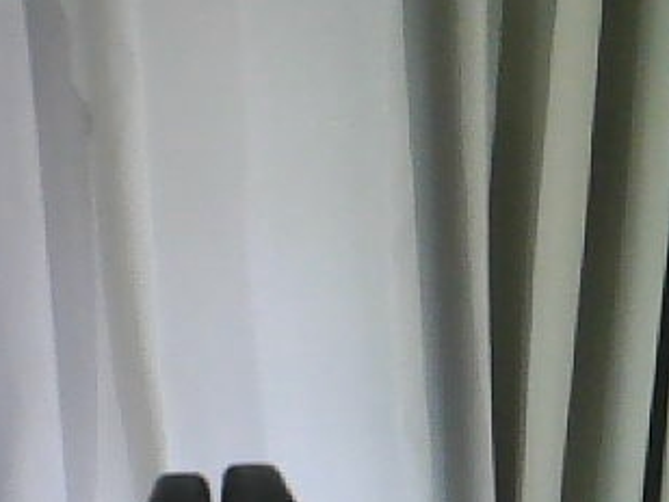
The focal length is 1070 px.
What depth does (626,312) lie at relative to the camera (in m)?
1.053

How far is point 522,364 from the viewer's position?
1048 mm

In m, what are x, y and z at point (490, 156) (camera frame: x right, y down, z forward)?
(0.136, -0.082, 0.972)

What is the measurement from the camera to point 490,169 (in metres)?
1.006

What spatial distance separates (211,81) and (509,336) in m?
0.400

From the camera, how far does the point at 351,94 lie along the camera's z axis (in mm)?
867

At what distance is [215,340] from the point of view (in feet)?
2.869

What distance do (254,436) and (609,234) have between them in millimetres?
397

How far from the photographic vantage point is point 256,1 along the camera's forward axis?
0.850 metres

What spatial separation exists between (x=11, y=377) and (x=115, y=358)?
9.9 centimetres

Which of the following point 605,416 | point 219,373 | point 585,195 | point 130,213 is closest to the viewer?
point 130,213

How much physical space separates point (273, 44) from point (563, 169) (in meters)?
0.299

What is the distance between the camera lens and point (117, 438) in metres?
0.890

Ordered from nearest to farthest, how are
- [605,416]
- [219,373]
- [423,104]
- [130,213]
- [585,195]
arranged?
[130,213] < [219,373] < [423,104] < [585,195] < [605,416]

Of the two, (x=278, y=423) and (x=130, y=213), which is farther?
(x=278, y=423)

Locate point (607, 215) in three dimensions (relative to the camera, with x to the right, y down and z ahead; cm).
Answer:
(25.5, -3.3, 105.9)

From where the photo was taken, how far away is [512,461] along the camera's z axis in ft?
3.577

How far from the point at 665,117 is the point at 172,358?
1.594 ft

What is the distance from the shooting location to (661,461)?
1.102 m

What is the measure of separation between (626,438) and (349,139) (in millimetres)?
439

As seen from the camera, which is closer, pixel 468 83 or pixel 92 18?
pixel 92 18

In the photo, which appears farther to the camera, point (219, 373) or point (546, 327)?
point (546, 327)

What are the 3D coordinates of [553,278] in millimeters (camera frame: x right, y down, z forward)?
(199, 25, 1019)
